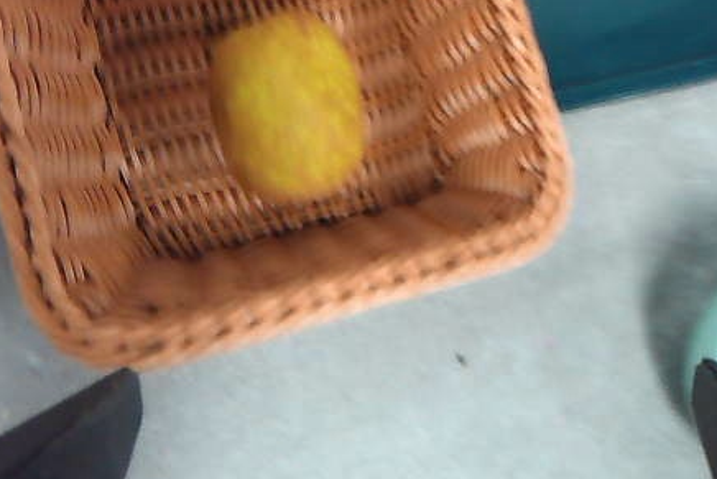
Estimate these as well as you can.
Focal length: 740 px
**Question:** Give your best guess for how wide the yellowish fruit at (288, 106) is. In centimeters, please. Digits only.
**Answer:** 5

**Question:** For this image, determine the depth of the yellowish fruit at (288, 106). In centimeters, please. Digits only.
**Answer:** 27

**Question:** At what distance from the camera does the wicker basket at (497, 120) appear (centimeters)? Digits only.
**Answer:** 30

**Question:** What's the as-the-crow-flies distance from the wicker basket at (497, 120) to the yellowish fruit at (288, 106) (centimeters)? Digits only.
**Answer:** 8

